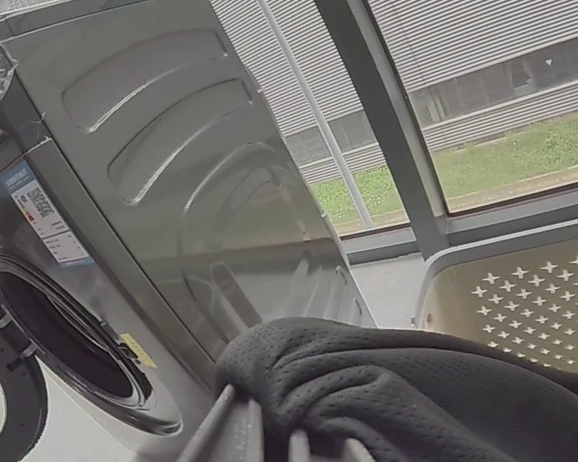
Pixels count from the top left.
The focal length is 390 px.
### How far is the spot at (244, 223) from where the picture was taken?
0.505 metres

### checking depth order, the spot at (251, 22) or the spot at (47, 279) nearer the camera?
the spot at (47, 279)

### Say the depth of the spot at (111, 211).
0.339 metres

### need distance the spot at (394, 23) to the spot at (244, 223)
0.648 metres

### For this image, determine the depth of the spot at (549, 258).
0.458 metres

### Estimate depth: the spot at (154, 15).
0.416 metres

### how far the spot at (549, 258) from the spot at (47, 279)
0.644 metres

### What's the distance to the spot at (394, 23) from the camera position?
0.815 metres

